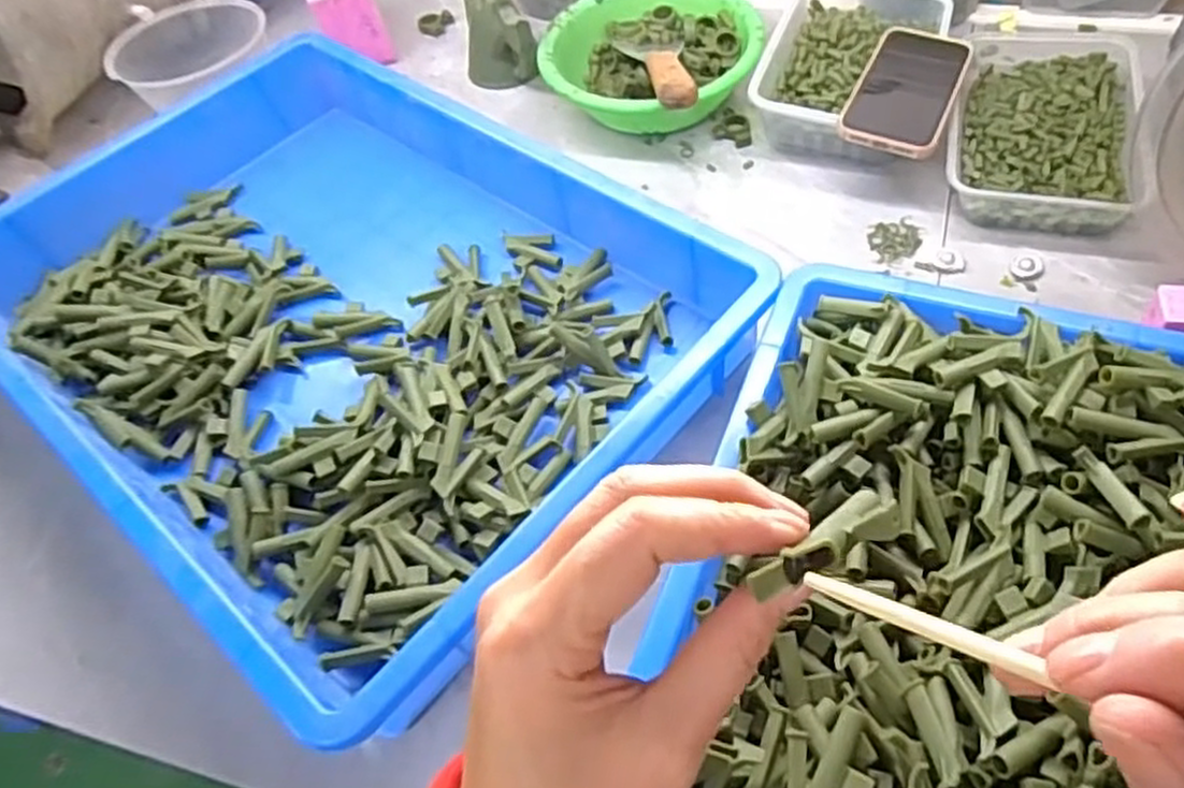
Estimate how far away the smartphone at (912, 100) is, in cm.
66.5
